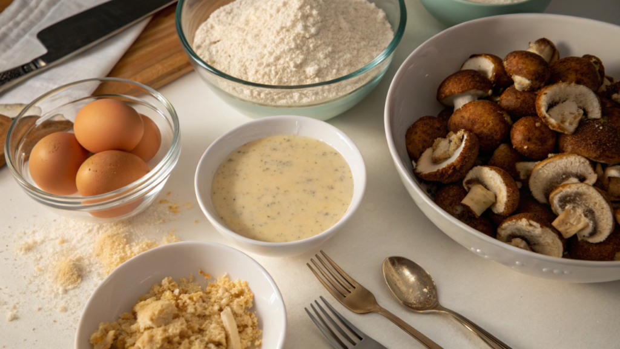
> Compute the real length of the sliced mushroom at <559, 174>. Round it.
It comes to about 5 centimetres.
> How long is the brown egg at <109, 172>, measured along its longest visible side? Round it.
I'd put the brown egg at <109, 172> at 5 centimetres.
> Distance of the sliced mushroom at <559, 174> relative to the white ceramic bowl at <177, 269>? Round it.
Best guess: 27 centimetres.
